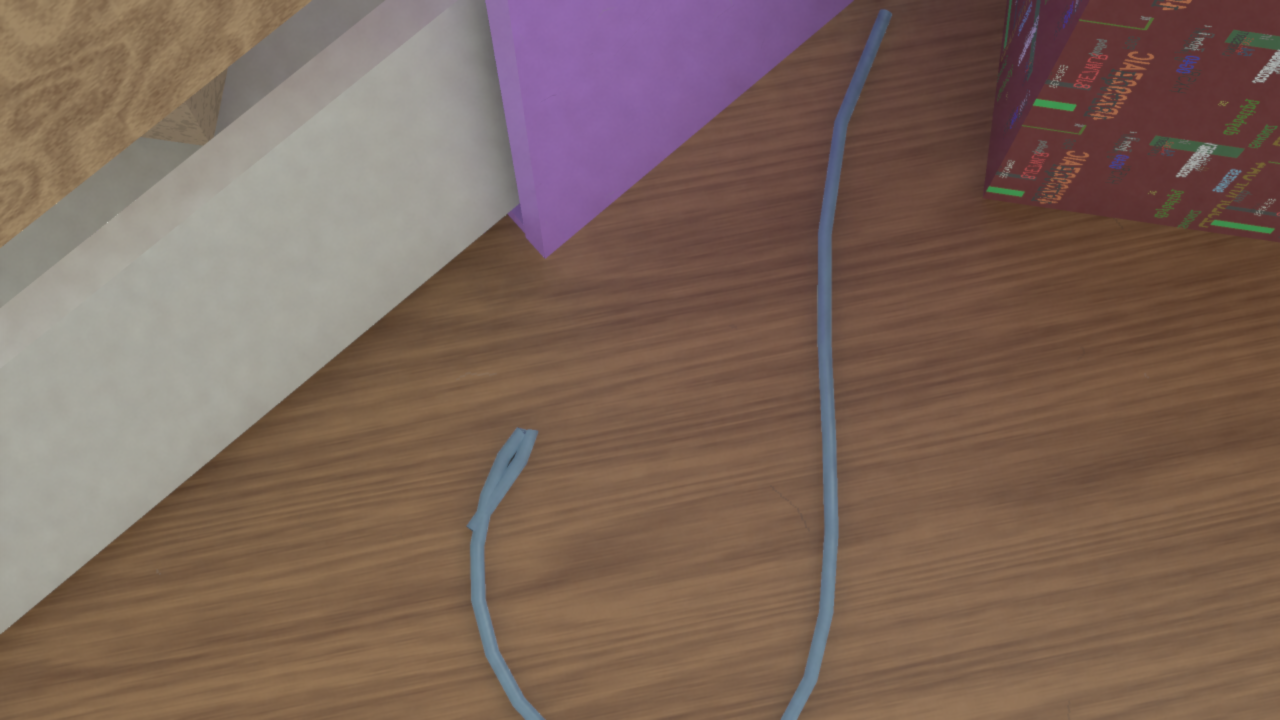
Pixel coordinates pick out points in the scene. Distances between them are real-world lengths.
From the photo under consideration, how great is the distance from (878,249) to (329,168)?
0.505 feet

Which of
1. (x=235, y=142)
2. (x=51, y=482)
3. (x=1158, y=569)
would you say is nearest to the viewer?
(x=235, y=142)

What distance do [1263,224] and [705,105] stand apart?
0.128 metres

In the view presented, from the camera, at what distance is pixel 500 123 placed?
1.378ft

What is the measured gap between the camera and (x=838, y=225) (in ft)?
1.578

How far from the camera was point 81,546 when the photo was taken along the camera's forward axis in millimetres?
444

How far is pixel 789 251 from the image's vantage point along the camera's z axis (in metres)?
0.479

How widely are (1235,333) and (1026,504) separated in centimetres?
6.3

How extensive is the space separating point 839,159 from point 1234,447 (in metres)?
0.110

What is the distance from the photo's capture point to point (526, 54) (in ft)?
1.180

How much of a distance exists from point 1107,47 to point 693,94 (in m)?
0.102

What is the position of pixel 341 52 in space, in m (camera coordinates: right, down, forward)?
(-0.050, -0.051, 0.350)

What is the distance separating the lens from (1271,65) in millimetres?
384

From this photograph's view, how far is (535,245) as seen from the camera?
477 millimetres

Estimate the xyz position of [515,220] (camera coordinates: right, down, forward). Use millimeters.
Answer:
(-28, -32, 479)

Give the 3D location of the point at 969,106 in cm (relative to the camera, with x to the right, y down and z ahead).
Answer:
(7.7, -5.9, 48.8)

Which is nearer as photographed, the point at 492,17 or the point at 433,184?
the point at 492,17

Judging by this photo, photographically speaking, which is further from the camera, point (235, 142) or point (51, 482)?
point (51, 482)

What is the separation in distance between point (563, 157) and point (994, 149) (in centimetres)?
10.7

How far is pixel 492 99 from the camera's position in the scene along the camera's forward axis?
1.329 feet

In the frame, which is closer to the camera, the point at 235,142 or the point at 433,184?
the point at 235,142

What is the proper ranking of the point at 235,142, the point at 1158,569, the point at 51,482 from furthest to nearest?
the point at 1158,569
the point at 51,482
the point at 235,142

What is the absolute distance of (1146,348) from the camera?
47.5 cm
